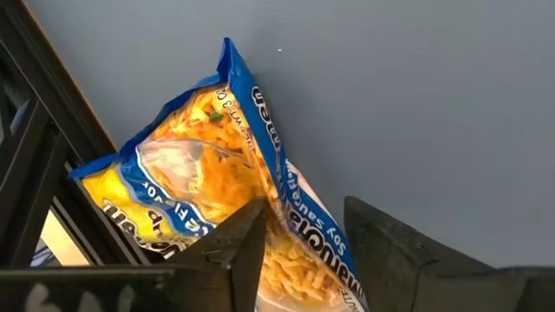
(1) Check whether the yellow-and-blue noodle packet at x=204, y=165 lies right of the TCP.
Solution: No
